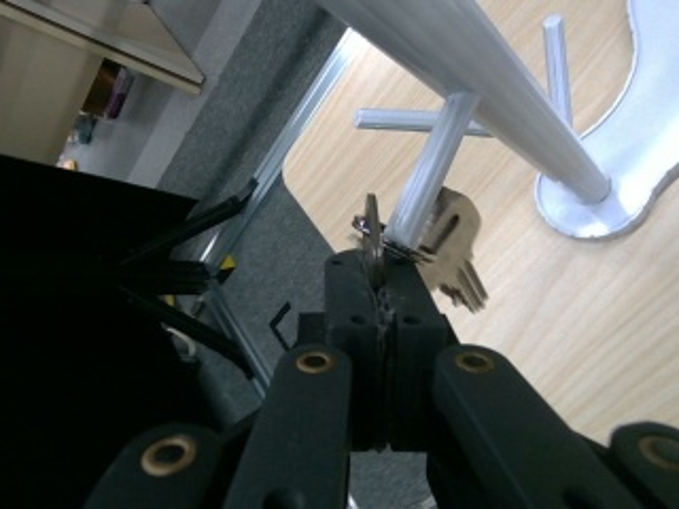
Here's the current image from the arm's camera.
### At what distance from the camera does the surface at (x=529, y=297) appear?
0.29 m

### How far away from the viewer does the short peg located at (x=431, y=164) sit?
0.09 m

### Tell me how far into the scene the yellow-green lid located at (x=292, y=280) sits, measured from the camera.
This photo doesn't show any yellow-green lid.

